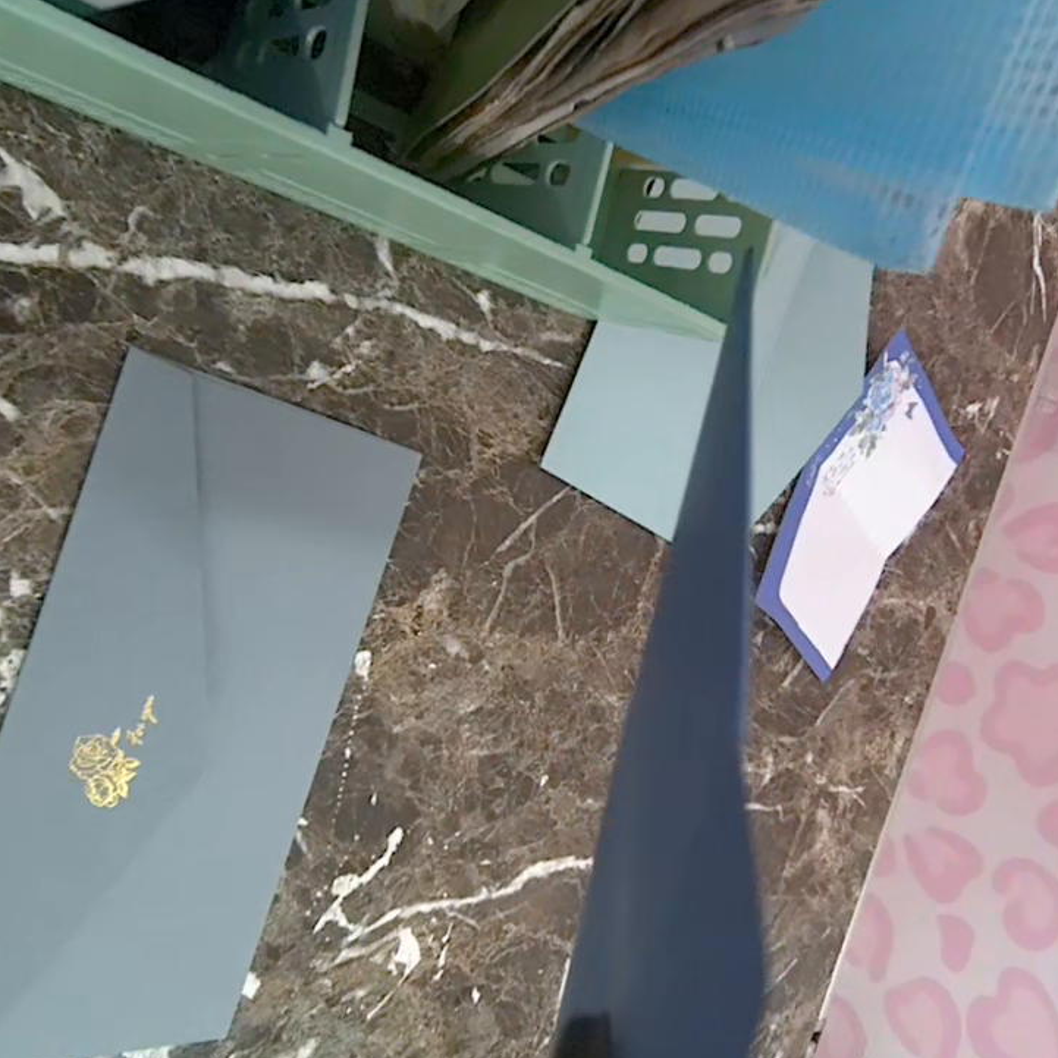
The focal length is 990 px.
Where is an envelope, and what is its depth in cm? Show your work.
Position in the image: (238, 504)
Endpoints: (7, 715), (298, 815)
Span in the image = sqrt((298 - 7)**2 + (815 - 715)**2) = 308 px
Actual span ~ 10.7 cm
Distance from the camera = focal length * actual span / span in the image = 990 * 10.7 / 308 = 34.4 cm
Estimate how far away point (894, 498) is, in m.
0.61
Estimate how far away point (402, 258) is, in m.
0.35
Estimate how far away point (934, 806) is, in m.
0.79
